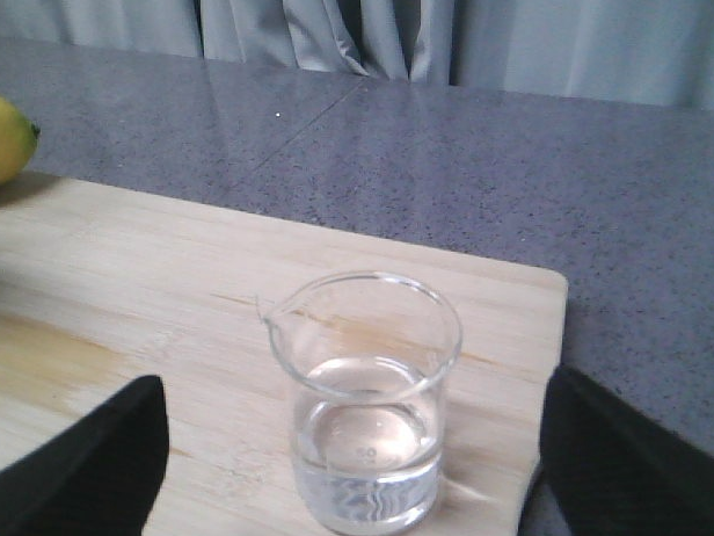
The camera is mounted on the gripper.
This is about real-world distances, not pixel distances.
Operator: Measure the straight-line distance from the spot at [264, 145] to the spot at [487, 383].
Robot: 295 millimetres
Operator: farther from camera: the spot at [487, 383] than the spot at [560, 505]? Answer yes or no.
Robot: Yes
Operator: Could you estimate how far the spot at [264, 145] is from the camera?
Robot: 440 millimetres
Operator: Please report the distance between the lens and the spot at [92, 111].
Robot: 500 millimetres
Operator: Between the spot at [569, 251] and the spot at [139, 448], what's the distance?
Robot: 268 millimetres
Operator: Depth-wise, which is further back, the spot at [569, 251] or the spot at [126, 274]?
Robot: The spot at [569, 251]
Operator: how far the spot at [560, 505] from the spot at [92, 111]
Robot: 508 millimetres
